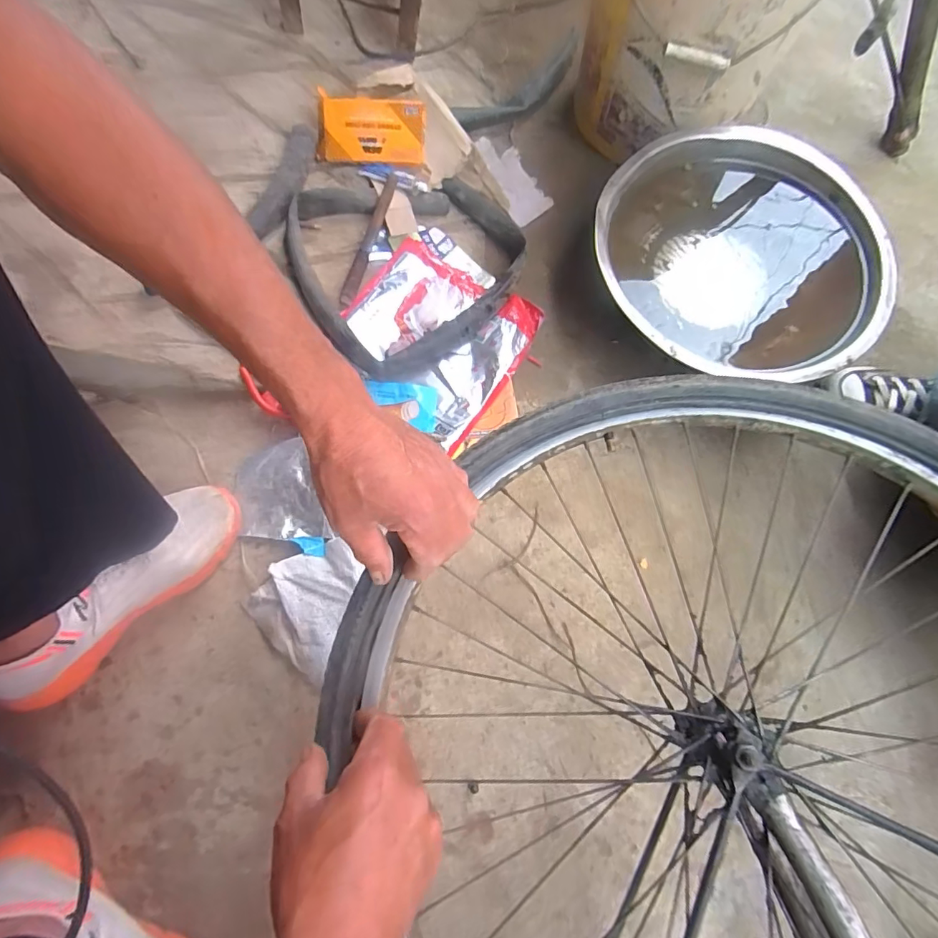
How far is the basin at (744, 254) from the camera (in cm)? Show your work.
Opposite edges: (593, 254), (894, 254)
True size ≈ 40.8 cm
Apparent size = 894 - 593 = 301 px
Focal length ≈ 490 px
Depth = focal length * true size / apparent size = 490 * 40.8 / 301 = 66.4 cm
